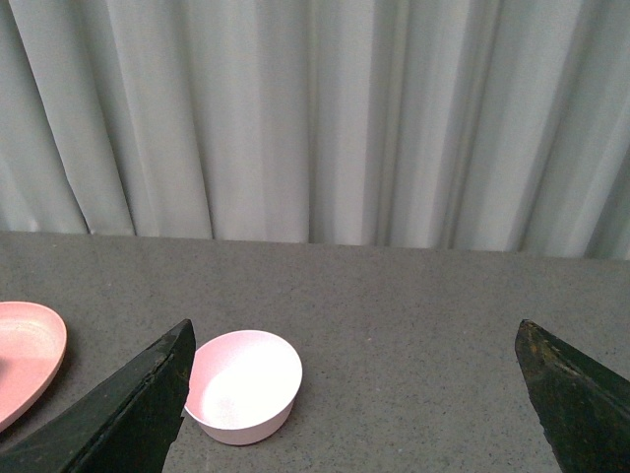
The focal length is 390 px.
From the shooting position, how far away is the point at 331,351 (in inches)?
18.80

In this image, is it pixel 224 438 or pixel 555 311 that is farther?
pixel 555 311

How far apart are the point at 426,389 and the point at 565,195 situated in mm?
442

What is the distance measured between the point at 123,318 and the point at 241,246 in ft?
0.729

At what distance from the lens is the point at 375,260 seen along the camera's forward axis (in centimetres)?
64.7

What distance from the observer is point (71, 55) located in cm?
54.2

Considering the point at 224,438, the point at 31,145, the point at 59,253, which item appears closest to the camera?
the point at 224,438

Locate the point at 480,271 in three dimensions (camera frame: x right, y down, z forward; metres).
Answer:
(0.262, 0.048, 0.621)

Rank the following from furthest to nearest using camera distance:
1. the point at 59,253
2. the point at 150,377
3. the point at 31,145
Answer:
the point at 59,253, the point at 31,145, the point at 150,377

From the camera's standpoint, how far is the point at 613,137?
22.17 inches

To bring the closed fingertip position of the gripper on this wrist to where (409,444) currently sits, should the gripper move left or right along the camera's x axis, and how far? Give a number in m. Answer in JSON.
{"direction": "right", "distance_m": 0.082}

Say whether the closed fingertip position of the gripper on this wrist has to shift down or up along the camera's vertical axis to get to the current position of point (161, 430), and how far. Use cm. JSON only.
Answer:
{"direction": "down", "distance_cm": 1.8}

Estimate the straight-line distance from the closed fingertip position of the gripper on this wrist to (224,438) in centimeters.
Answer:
32.0

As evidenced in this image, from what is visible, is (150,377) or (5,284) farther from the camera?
(5,284)

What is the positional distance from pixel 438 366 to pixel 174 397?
42.2 centimetres

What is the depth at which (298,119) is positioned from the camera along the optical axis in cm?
59.4

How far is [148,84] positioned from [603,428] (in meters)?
0.612

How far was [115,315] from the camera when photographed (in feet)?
1.740

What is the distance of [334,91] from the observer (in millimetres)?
583

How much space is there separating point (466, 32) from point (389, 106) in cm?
14.2

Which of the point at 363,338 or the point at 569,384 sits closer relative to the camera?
the point at 569,384

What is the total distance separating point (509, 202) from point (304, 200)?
34.3 centimetres

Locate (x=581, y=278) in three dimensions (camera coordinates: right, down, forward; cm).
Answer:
(41.6, 5.8, 60.8)

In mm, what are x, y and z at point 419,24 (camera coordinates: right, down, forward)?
(146, -304, 544)

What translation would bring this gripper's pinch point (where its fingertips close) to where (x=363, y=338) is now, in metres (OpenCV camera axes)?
(0.053, 0.100, 0.394)

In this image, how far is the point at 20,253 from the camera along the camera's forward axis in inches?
25.95

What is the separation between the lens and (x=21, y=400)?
0.406 meters
